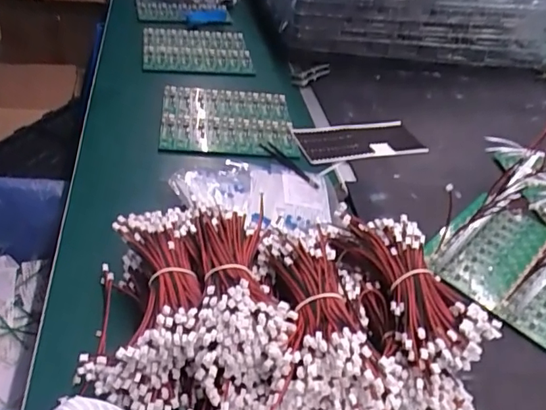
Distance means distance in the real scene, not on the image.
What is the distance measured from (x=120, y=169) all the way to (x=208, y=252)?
252 mm

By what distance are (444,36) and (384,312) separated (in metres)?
0.677

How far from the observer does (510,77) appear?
3.334 feet

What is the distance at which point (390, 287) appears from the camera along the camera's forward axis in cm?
48.1

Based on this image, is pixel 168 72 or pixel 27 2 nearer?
pixel 168 72

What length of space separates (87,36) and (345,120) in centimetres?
110.0

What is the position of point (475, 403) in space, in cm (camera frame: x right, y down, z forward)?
(17.7, 17.4, 45.8)

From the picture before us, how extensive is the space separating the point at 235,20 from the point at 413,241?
740mm

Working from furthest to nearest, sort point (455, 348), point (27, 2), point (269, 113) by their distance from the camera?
1. point (27, 2)
2. point (269, 113)
3. point (455, 348)

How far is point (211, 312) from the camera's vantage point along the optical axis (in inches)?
15.06

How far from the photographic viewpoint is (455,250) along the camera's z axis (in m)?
0.583

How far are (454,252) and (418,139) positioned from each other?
27.4 cm

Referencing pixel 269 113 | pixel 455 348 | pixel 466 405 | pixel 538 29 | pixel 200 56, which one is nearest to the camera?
pixel 455 348

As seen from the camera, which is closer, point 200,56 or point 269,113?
point 269,113

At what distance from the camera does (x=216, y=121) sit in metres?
0.744

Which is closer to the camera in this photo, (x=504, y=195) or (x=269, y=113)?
(x=504, y=195)

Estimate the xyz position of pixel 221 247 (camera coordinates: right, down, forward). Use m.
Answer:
(-0.046, 0.038, 0.448)

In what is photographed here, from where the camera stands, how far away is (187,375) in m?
0.408

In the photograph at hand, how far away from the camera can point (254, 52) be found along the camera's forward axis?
98.7cm

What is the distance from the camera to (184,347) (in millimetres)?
377

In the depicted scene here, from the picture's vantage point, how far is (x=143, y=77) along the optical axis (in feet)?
2.743

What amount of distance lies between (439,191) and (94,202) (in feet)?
1.495

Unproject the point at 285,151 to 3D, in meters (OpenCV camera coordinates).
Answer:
(0.017, -0.077, 0.721)
